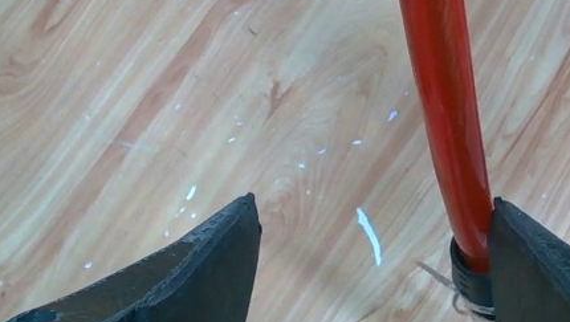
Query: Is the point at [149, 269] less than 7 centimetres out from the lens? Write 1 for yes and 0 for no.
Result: 0
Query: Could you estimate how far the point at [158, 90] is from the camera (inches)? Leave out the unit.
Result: 14.4
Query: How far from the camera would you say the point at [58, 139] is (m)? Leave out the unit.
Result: 0.371
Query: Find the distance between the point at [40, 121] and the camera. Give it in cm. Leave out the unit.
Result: 37.6
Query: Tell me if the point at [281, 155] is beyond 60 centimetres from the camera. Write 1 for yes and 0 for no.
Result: 0
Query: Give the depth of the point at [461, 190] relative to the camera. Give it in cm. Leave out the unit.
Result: 12.6
